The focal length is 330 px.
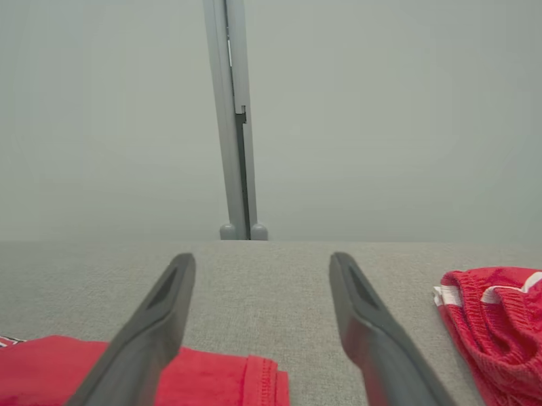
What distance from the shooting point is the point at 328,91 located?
2.203 feet

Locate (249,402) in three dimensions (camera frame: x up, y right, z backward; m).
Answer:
(-0.120, -0.013, -0.192)

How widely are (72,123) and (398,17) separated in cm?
69.9

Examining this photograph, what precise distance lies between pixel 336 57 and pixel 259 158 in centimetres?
24.2

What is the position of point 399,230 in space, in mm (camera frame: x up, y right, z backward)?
(-60, 284, -753)

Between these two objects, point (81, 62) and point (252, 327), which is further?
point (81, 62)

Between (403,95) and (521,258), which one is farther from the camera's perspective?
(403,95)

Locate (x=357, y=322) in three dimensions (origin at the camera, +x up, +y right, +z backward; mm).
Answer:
(-29, 21, -80)

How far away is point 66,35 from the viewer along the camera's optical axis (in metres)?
0.683

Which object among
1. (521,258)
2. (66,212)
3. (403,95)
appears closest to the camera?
(521,258)

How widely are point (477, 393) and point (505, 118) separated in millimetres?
598

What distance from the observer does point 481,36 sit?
2.008 feet

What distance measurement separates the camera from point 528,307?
243 millimetres

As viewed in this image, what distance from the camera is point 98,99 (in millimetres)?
725

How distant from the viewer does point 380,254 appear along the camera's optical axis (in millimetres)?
404

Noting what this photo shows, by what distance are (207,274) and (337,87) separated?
18.48 inches

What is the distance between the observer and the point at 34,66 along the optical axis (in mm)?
710

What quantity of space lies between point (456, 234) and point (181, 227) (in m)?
0.632

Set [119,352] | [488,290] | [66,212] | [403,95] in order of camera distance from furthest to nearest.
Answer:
1. [66,212]
2. [403,95]
3. [488,290]
4. [119,352]

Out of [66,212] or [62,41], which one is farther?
[66,212]

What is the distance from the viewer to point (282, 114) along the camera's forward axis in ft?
2.286

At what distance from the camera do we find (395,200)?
73.2cm

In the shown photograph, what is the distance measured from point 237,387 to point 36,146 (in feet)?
2.707
